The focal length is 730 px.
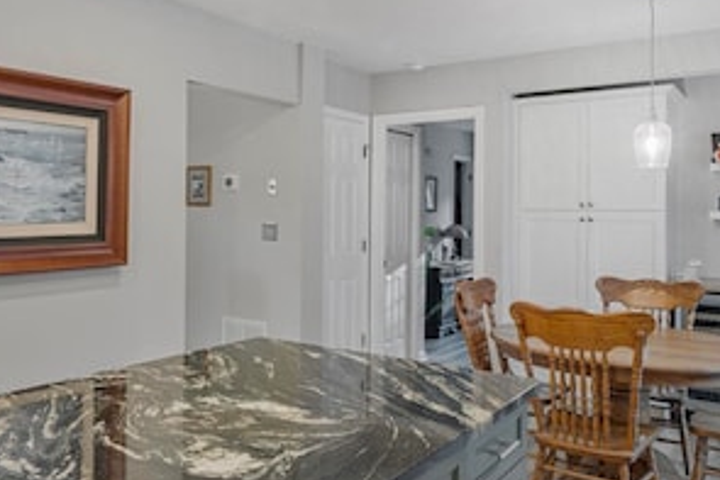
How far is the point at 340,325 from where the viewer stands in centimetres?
545

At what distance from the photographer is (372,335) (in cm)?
589

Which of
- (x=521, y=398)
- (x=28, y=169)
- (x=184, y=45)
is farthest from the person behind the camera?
(x=184, y=45)

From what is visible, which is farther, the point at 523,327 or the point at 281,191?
the point at 281,191

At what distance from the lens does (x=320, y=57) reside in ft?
16.3

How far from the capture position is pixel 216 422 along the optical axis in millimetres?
1597

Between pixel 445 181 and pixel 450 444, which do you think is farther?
pixel 445 181

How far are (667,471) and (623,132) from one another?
2119 millimetres

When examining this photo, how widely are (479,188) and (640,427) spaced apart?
249cm

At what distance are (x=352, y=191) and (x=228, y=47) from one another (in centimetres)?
178

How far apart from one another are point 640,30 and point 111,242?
3361mm

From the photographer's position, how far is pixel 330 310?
5338 millimetres

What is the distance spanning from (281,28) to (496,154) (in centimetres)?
186

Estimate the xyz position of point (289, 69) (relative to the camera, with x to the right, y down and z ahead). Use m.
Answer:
(-0.48, -1.11, 4.74)

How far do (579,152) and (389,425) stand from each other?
3850 millimetres

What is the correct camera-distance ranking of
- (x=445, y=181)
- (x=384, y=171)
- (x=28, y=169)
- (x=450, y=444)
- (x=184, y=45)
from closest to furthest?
(x=450, y=444)
(x=28, y=169)
(x=184, y=45)
(x=384, y=171)
(x=445, y=181)

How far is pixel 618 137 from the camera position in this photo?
493cm

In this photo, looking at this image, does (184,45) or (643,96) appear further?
(643,96)

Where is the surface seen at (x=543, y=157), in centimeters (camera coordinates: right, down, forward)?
(123, -57, 519)

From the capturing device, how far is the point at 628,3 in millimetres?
4016

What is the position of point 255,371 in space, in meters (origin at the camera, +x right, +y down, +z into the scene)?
(-0.31, 0.39, 2.10)

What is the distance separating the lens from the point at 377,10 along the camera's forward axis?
4046 millimetres

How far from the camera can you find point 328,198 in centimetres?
532
